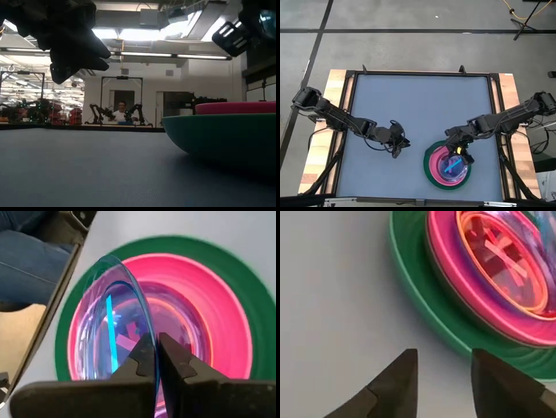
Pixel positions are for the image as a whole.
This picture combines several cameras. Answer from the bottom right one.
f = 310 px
> Next: the opaque pink plate at pixel x=442, y=223 or the small translucent pink plate at pixel x=502, y=253, which is closer to the camera?
opaque pink plate
> distance camera the point at x=349, y=355
(Unit: centimetres) Just the number.
21
> what's the real distance the point at x=388, y=408 to the point at x=349, y=355
(Unit: centimetres) Just the number.
15
